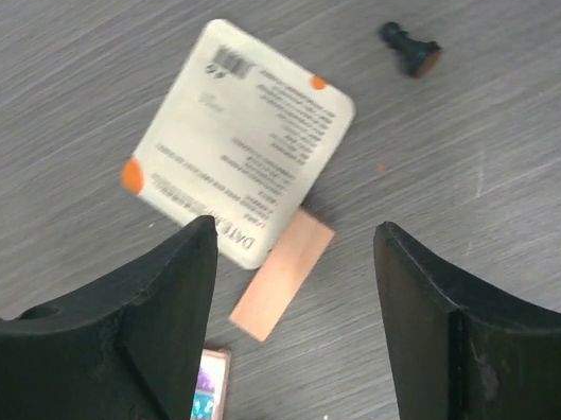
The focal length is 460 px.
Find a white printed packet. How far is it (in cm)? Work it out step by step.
Pixel: (241, 144)
Edges: (164, 100), (308, 190)
Apparent span = sqrt((308 - 164)**2 + (190 - 100)**2) = 170 px
True span ~ 9.9 cm
Distance from the camera = focal length * true span / apparent span = 460 * 9.9 / 170 = 26.8 cm
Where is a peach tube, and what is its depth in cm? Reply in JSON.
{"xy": [283, 276], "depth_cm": 25.1}
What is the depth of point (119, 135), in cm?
27.4
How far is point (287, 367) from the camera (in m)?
0.268
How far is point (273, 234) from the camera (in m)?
0.261
